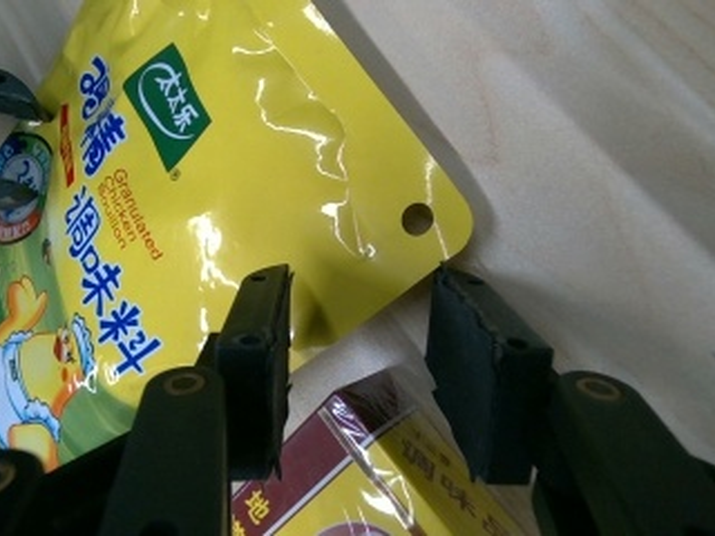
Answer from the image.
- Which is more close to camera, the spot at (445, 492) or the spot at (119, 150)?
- The spot at (445, 492).
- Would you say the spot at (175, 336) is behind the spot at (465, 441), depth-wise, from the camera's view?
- Yes.
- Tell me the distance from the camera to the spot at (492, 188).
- Close to 105 millimeters.
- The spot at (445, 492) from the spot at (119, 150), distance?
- It's about 120 millimeters.
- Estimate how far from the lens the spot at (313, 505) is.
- About 99 millimeters.
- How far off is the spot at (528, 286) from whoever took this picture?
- It's roughly 102 millimeters from the lens.
